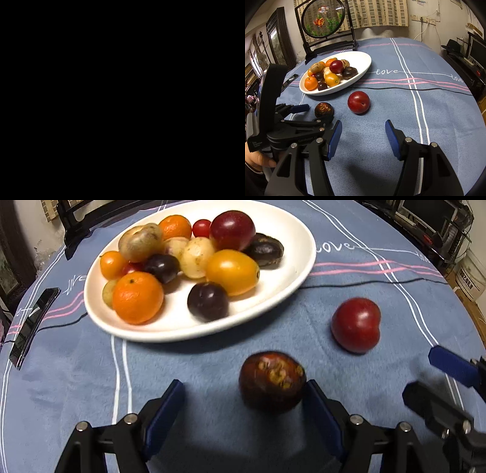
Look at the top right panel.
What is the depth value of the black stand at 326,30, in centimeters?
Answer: 40.8 centimeters
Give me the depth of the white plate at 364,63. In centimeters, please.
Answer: 28.4 centimeters
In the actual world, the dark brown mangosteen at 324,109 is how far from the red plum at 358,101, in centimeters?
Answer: 7.6 centimeters
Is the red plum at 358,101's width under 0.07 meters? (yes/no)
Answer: Yes
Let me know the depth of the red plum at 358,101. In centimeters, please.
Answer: 15.8 centimeters
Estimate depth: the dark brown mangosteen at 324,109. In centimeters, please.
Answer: 17.6 centimeters
